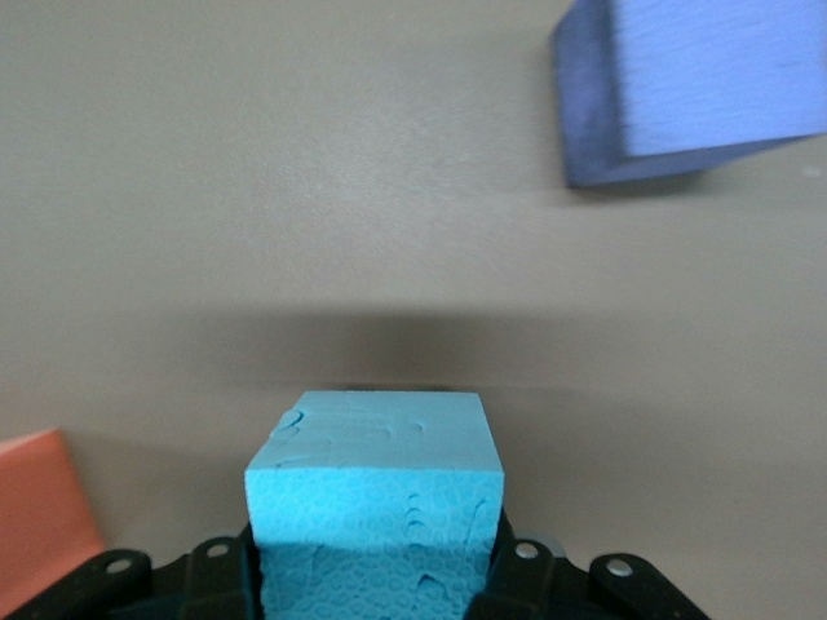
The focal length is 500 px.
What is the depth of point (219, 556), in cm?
11.2
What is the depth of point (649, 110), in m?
0.140
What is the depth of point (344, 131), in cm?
19.5
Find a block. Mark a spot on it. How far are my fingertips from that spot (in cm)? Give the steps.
Where the fingertips would meet: pixel (386, 504), depth ≈ 16.4 cm
Block: pixel (375, 487), depth ≈ 11.3 cm
Forward = object depth − fingertip depth = 11.3 − 16.4 = -5.1 cm
Right of the fingertips ≈ 0.1 cm
Down from the fingertips ≈ -2.3 cm
Straight-line distance = √(forward² + right² + down²) = √((-5.1)² + 0.1² + (-2.3)²) = 5.6 cm
